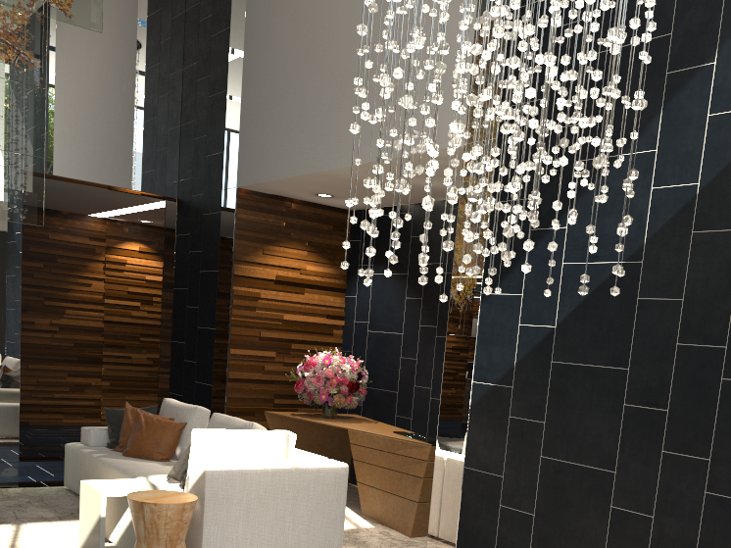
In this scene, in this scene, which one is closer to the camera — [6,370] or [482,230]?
[482,230]

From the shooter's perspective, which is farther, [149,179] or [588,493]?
[149,179]

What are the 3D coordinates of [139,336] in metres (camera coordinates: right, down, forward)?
(-3.18, 0.90, 12.23)

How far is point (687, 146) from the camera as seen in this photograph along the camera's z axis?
437 centimetres

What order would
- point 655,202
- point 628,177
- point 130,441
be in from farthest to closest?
1. point 130,441
2. point 655,202
3. point 628,177

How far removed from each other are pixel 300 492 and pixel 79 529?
1.43 m

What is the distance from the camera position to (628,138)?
4683 mm

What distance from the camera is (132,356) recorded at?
39.9 feet

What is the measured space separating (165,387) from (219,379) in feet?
4.41

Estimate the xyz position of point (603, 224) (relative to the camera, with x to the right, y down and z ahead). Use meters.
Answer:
(1.30, -0.27, 4.74)

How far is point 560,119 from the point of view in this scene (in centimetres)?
390

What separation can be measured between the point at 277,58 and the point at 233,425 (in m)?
3.40

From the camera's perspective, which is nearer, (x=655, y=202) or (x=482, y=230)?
(x=655, y=202)

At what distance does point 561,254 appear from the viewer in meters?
4.95

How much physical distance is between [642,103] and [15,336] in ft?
22.2

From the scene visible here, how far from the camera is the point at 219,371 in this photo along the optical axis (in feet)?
27.6

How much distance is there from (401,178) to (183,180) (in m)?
5.97

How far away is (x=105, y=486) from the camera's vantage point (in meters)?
5.20

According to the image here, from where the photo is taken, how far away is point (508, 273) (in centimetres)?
529

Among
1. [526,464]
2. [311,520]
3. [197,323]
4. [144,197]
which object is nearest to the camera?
[526,464]

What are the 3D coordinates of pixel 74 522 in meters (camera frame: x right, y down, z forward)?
(-2.13, 1.78, 6.06)

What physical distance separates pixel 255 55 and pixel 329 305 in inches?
93.5

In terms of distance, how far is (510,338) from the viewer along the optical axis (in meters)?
5.20
